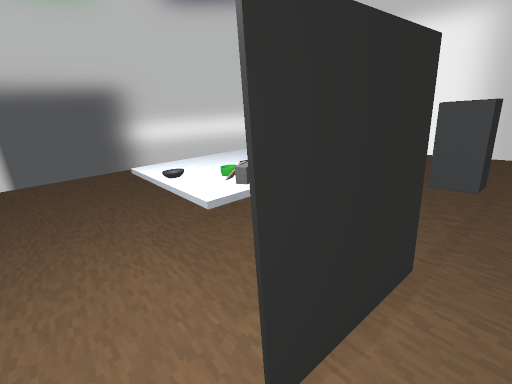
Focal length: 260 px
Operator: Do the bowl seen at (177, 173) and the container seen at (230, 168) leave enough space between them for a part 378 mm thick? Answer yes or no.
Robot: no
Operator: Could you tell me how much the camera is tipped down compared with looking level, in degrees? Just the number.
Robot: 17
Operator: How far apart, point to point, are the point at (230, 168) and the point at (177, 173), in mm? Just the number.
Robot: 247
